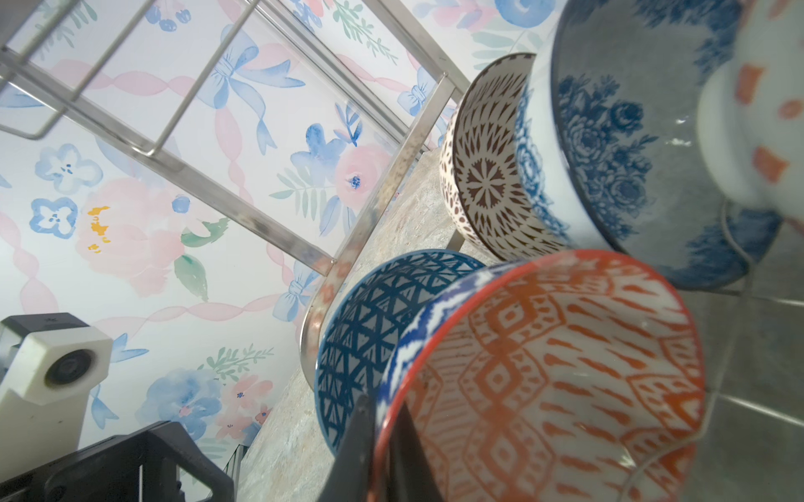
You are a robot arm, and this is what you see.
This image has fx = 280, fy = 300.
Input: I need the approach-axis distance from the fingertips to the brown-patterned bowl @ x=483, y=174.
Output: Around 5.4 in forward.
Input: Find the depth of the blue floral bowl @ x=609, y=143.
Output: 5.9 in or so.
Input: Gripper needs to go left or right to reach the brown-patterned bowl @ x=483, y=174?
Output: For the brown-patterned bowl @ x=483, y=174, it's right.
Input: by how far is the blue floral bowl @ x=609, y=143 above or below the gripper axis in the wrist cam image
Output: Approximately 2.7 in up.
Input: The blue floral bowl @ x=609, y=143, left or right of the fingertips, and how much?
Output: My estimate is 4.7 in right.
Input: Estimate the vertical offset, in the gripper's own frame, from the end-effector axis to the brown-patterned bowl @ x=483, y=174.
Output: Move 1.8 in up.
